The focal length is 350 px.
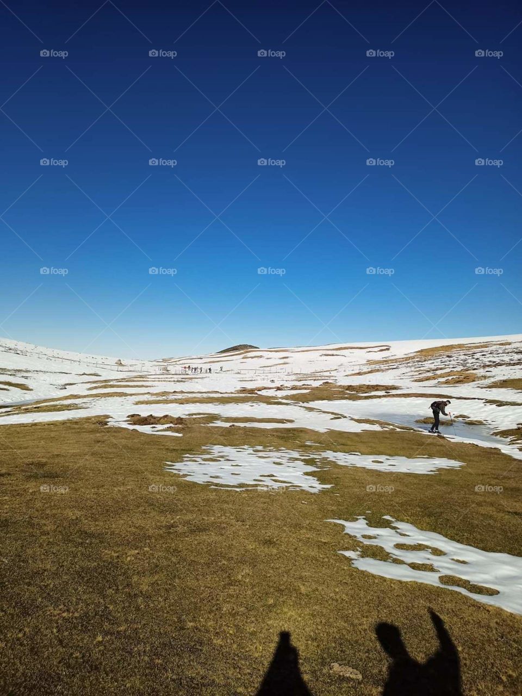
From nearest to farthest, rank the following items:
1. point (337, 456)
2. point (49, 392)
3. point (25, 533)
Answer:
1. point (25, 533)
2. point (337, 456)
3. point (49, 392)

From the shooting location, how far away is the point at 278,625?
634 cm

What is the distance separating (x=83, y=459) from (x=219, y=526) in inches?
366

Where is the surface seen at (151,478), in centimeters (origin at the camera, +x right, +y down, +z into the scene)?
(-436, 521, 1399)

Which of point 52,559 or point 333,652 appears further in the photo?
point 52,559

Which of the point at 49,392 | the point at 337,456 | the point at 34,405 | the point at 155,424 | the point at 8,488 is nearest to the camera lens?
the point at 8,488

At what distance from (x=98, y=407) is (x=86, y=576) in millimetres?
40538

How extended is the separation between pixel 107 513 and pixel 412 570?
828 centimetres

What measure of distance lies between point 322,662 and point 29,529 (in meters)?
7.23

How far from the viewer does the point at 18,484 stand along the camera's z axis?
1161cm

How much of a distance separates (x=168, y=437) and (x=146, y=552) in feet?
56.0

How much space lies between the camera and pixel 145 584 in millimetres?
7000

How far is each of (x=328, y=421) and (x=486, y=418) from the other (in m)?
17.9

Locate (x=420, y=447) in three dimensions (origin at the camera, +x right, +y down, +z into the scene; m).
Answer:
(11.77, 7.39, 25.88)

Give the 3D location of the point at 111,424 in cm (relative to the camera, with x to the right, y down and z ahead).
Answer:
(-1254, 644, 2927)

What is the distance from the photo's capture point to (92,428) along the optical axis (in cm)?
2688

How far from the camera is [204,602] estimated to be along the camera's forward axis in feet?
22.0

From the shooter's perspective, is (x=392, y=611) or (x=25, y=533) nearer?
(x=392, y=611)

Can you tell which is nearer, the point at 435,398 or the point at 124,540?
the point at 124,540

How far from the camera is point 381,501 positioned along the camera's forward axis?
13.6 m

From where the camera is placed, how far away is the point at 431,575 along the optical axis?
8.35 metres

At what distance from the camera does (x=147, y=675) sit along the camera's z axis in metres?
5.07

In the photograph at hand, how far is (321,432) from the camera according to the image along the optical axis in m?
31.0
